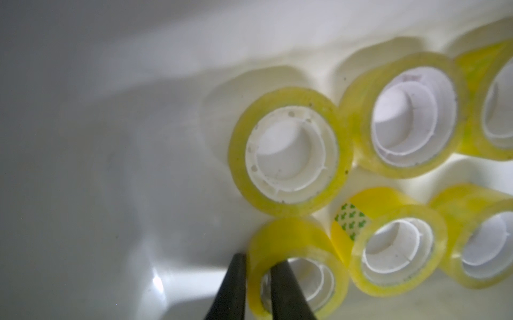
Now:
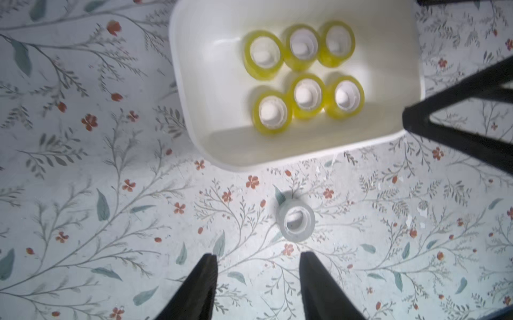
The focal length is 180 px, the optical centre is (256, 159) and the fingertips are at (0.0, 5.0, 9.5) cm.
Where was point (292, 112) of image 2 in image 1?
[345, 284]
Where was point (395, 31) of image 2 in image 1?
out of view
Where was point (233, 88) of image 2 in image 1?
[205, 237]
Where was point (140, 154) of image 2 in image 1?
out of view
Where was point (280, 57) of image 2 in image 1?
[336, 157]
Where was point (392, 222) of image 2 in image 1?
out of view
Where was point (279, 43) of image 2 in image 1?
[333, 116]
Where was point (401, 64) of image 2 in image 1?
out of view
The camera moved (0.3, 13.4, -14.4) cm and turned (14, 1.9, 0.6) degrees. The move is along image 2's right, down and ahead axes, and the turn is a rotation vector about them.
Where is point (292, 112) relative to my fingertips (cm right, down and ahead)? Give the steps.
Same point in image 1: (345, 284)
Lens distortion: small
With the camera's turn undone = (345, 284) rotated by (-14, -1.9, -0.6) degrees = (360, 360)
Disparity in y = 360 - 112 = 248 px
Pixels from centre = 360 - 159 = 201 px
Depth = (focal length × move down - pixels from centre × move ahead) / disparity = (180 × 13.4 - 201 × (-14.4)) / 248 = (2412 - (-2894.4)) / 248 = 5306.4 / 248 = 21.4 cm
Right of the camera ≈ 4.4 cm
Down from the camera ≈ -5.2 cm
From the fingertips = (right, down, depth) - fingertips = (4.4, -5.2, 21.4) - (0.0, 5.0, 9.5) = (4.4, -10.2, 11.9) cm
Between the fingers? no
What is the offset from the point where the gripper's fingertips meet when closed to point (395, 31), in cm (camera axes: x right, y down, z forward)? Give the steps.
Same point in image 1: out of view, so can't triangulate
Estimated depth ≈ 19.6 cm
Right of the camera ≈ 15.2 cm
Down from the camera ≈ -13.2 cm
From the fingertips = (right, down, depth) - fingertips = (15.2, -13.2, 19.6) - (0.0, 5.0, 9.5) = (15.2, -18.2, 10.1) cm
Between the fingers? no
